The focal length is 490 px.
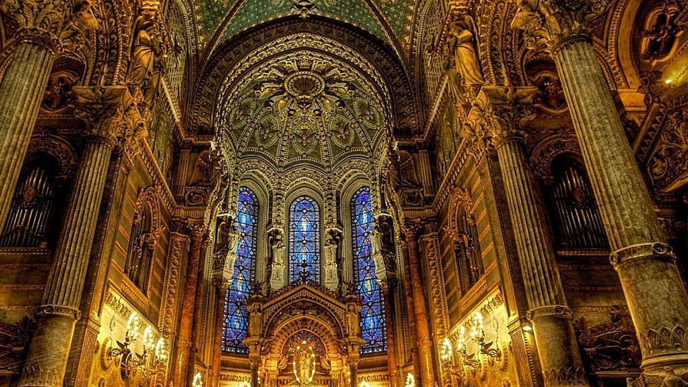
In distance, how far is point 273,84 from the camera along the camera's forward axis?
27506 millimetres

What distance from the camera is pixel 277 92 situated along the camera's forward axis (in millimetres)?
28277

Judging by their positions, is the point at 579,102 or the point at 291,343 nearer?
the point at 579,102

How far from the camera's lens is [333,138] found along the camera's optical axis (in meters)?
30.9

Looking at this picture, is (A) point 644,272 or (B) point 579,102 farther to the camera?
(B) point 579,102

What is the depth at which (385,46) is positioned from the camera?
22449mm

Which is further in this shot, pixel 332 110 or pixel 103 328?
pixel 332 110

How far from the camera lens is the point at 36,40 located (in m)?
8.54

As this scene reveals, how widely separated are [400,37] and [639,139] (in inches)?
465

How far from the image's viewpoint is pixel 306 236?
3006cm

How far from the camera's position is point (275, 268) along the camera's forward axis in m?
28.3

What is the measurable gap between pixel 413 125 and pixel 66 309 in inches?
596

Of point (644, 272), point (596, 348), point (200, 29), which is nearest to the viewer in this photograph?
point (644, 272)

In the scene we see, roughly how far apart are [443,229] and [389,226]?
7679 millimetres

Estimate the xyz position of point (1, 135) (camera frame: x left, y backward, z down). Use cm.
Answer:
(565, -761, -95)

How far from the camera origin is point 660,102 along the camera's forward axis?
1177 cm

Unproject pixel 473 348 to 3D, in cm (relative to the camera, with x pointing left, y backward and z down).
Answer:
(-370, -1469, 447)

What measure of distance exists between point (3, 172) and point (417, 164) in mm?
15586

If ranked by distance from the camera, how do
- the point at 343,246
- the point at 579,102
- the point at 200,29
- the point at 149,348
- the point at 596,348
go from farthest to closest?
the point at 343,246
the point at 200,29
the point at 149,348
the point at 596,348
the point at 579,102

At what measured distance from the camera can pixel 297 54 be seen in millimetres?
24682

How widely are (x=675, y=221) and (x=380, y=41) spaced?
14.1 metres

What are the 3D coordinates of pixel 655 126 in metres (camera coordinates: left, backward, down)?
(-7.20, -12.00, -1.58)

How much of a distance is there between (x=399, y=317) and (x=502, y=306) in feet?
37.0
